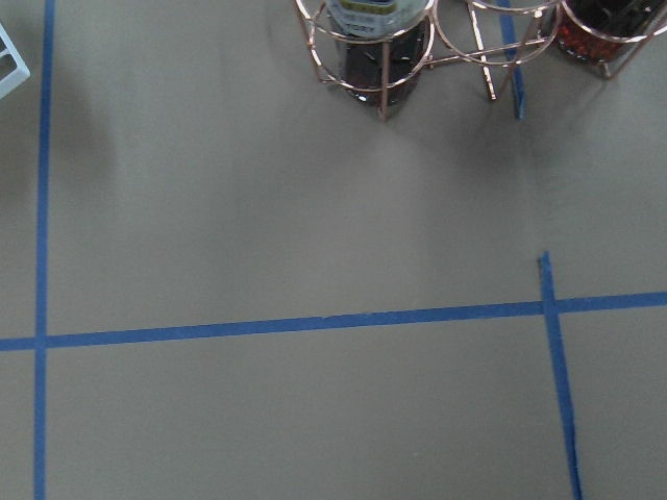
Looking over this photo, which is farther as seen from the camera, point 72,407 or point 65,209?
point 65,209

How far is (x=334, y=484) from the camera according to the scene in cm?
35.3

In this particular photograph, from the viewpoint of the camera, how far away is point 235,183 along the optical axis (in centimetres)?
39.7

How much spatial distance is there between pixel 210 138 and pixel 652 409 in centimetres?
39.2

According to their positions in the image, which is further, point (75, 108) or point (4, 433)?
point (75, 108)

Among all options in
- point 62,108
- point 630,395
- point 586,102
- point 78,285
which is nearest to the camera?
point 630,395

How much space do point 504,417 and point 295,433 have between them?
0.153m

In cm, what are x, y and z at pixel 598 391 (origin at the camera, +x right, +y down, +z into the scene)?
(18.7, 9.8, 34.2)

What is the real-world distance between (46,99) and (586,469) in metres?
0.527

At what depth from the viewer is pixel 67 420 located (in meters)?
0.384

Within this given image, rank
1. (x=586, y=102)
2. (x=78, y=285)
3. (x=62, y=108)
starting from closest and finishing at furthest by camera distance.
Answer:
(x=586, y=102) → (x=78, y=285) → (x=62, y=108)

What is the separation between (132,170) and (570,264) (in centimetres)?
35.7

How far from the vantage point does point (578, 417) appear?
1.118ft

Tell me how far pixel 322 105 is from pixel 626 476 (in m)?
0.353

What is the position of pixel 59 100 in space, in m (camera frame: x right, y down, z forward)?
(-0.243, -0.135, 0.428)

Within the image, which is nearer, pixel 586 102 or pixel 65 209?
pixel 586 102

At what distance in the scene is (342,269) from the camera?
37.6 centimetres

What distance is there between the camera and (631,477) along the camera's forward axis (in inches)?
13.03

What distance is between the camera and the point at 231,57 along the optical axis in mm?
415

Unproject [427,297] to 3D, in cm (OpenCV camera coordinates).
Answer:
(7.1, 3.4, 36.5)

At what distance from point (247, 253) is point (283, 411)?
12.5 centimetres

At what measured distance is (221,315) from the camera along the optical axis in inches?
15.03

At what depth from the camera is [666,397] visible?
336mm
